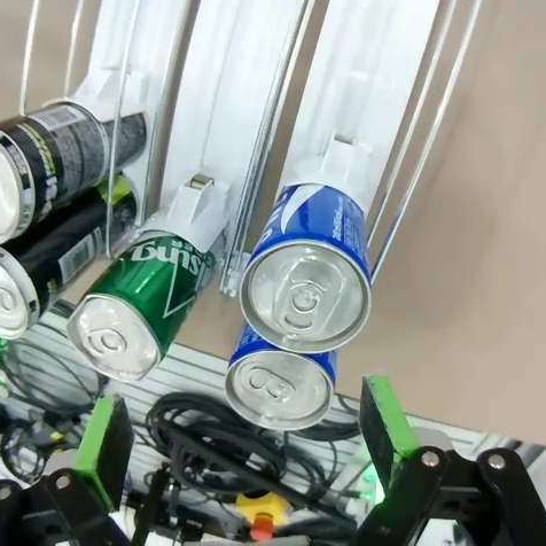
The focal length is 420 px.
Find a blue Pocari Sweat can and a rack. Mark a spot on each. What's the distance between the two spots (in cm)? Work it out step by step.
Blue Pocari Sweat can: at (279, 390), depth ≈ 18.8 cm
Rack: at (200, 63), depth ≈ 24.2 cm
Offset in the image plane ≈ 19.8 cm
Depth offset = 24.2 - 18.8 = 5.4 cm
Straight-line distance = √(offset in the image plane² + depth offset²) = √(19.8² + 5.4²) = 20.5 cm
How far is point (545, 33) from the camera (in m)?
0.199
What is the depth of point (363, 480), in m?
0.603
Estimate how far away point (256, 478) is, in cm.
61.8
